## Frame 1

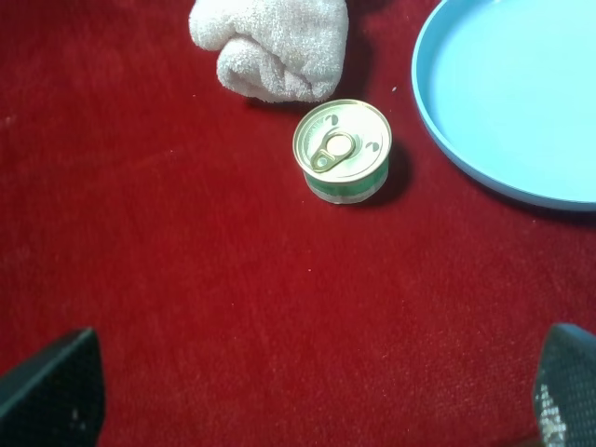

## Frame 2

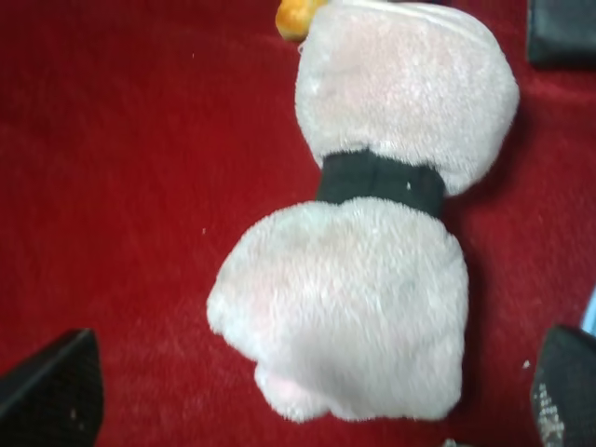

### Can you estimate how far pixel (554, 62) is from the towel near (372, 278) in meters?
0.153

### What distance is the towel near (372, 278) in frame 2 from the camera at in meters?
0.188

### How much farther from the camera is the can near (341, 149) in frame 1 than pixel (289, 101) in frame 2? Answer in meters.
0.056

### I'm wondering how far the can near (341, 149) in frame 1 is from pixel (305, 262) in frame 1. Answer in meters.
0.082

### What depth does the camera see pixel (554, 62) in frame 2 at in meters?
0.265

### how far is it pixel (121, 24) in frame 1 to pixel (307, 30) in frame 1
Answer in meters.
0.235

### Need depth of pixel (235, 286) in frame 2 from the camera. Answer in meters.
0.198

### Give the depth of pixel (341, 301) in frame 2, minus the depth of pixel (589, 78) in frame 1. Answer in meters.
-0.224

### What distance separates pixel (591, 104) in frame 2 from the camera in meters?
0.273

